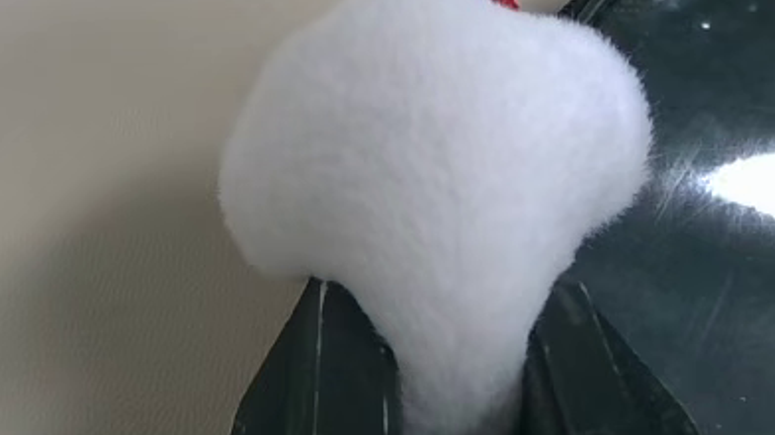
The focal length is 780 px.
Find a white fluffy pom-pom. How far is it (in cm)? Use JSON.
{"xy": [428, 171], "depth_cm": 6.9}
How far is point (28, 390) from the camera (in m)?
0.105
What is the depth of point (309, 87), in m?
0.073
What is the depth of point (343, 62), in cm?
7.1
